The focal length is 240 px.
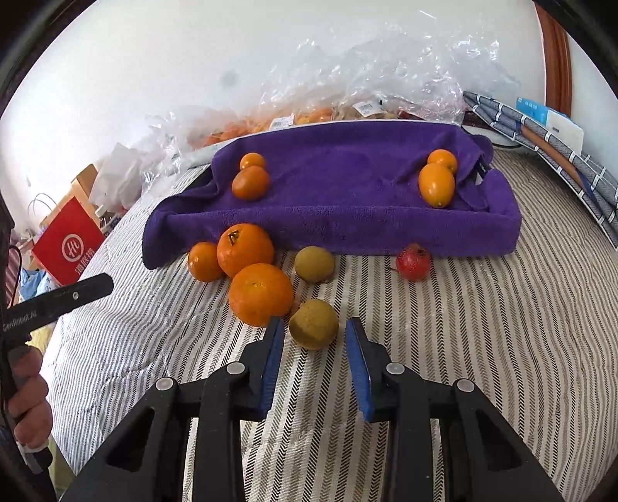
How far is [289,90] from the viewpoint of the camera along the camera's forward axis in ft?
1.234

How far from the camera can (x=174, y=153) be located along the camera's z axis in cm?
34.4

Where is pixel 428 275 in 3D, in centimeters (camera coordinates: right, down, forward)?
(7.7, 0.9, 14.7)

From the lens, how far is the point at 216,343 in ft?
0.471

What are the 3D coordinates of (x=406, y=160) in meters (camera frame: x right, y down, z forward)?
(0.103, -0.114, 0.233)

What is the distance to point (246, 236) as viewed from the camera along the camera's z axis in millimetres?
158

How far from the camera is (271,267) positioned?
0.145 meters

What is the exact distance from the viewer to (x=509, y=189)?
0.136 meters

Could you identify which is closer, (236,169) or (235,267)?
(235,267)

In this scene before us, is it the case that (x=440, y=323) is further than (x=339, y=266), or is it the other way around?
(x=339, y=266)

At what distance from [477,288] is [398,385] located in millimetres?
104

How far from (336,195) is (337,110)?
23.4 centimetres

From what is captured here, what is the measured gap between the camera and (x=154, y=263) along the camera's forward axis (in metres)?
0.207

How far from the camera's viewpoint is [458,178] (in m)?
0.183

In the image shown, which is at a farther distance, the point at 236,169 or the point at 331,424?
the point at 236,169

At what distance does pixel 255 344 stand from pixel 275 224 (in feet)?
0.322

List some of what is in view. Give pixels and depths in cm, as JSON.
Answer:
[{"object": "purple towel", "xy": [340, 185], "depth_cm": 22.9}, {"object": "small red fruit", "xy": [413, 262], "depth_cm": 13.6}]

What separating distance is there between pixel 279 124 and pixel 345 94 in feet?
0.443
